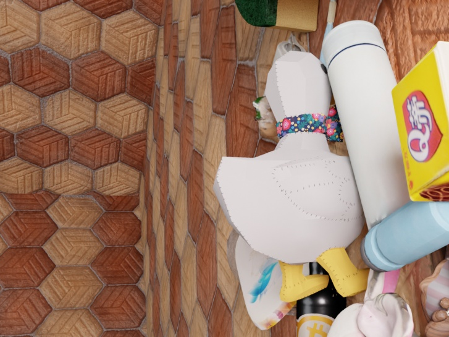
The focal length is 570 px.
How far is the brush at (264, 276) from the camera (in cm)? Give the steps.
Edge pixels: (239, 236), (273, 325)
Real span parallel to the image plane ≈ 15.3 cm
Apparent span = √((273 - 239)² + (325 - 236)²) = 95 px
Depth = focal length × real span / apparent span = 570 × 15.3 / 95 = 91.8 cm
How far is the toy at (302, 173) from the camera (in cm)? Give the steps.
Edge pixels: (288, 51), (351, 296)
Real span parallel to the image plane ≈ 26.6 cm
Apparent span = √((351 - 288)² + (296 - 51)²) = 253 px
Depth = focal length × real span / apparent span = 570 × 26.6 / 253 = 59.9 cm
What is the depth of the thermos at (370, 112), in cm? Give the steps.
Edge pixels: (345, 22), (397, 209)
Real span parallel to the image plane ≈ 19.0 cm
Apparent span = √((397 - 345)² + (209 - 22)²) = 194 px
Depth = focal length × real span / apparent span = 570 × 19.0 / 194 = 55.8 cm
